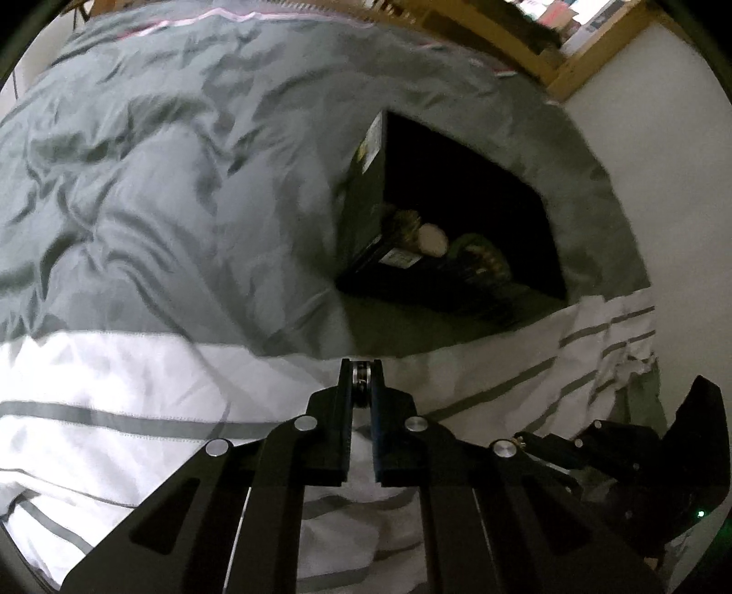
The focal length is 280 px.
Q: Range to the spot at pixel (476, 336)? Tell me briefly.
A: Somewhere near 8.1 inches.
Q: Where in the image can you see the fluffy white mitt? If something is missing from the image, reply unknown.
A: unknown
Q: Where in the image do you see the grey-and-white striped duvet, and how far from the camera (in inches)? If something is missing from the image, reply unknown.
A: (137, 229), 4.6 inches
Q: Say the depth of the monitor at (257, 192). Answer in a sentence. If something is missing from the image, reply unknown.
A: unknown
